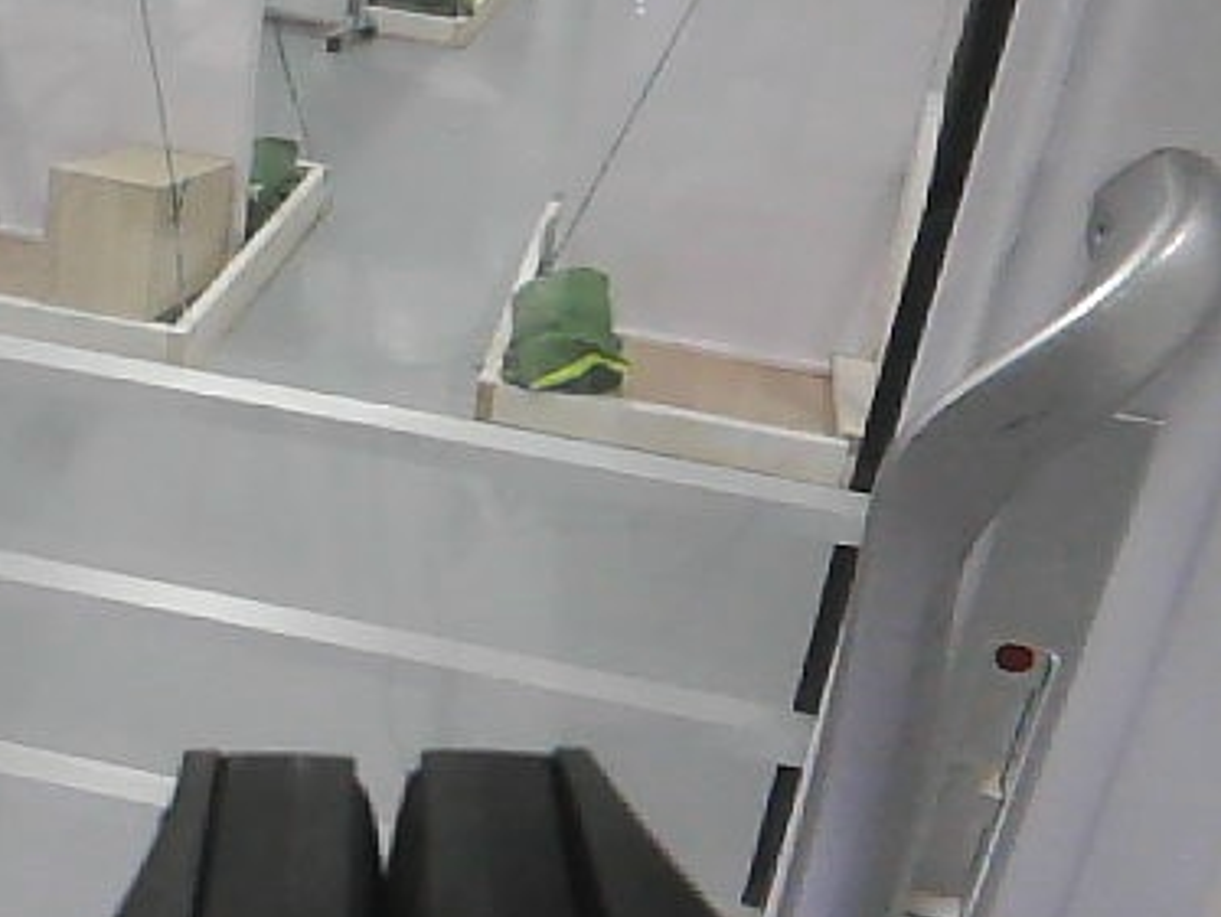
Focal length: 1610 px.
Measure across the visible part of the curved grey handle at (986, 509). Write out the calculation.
Real span ≈ 20.0 cm
Opposite edges: (774, 915), (1174, 152)
Span in the image = √((1174 - 774)² + (915 - 152)²) = 861 px
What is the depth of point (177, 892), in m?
0.100
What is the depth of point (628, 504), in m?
0.421
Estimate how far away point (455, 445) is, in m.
0.417
